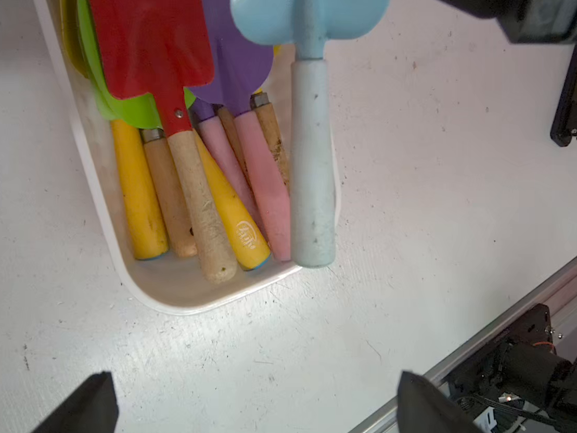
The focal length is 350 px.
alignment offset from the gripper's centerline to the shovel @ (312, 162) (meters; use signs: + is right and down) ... (0.029, -0.025)
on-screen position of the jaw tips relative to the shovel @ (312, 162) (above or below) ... below
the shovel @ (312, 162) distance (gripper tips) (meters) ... 0.106
